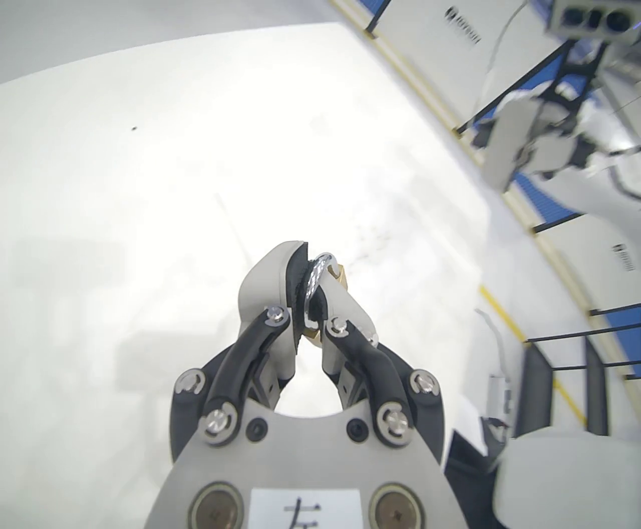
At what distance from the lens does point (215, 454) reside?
54mm

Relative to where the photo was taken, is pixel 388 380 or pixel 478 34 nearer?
pixel 388 380

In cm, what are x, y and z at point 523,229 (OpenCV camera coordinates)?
(239.2, -39.9, 258.1)

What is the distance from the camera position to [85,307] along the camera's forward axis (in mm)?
159

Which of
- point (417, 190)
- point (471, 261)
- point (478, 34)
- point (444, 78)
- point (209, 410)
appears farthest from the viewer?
point (444, 78)

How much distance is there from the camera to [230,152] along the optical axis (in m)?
0.256

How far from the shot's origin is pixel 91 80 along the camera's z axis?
0.664ft

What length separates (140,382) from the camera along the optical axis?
0.534 feet

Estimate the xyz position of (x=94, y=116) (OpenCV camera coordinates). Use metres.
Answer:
(-0.193, -0.132, 0.196)

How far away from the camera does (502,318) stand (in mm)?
1780

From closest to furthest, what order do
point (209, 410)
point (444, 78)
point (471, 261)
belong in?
1. point (209, 410)
2. point (471, 261)
3. point (444, 78)

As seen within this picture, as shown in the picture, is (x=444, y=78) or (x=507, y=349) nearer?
(x=507, y=349)

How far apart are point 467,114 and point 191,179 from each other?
310.9 cm

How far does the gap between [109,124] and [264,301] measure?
238 millimetres

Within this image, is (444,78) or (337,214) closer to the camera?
(337,214)

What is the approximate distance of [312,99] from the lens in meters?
0.358

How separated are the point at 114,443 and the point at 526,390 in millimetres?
2279

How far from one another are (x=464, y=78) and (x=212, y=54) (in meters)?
2.893

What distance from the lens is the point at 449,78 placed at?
2.230 m

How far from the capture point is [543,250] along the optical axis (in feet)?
8.847

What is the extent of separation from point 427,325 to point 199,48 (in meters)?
0.473

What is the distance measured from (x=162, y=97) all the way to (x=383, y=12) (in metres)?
3.134

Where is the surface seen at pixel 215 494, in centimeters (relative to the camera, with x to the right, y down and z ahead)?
(-2.1, 4.9, 4.8)
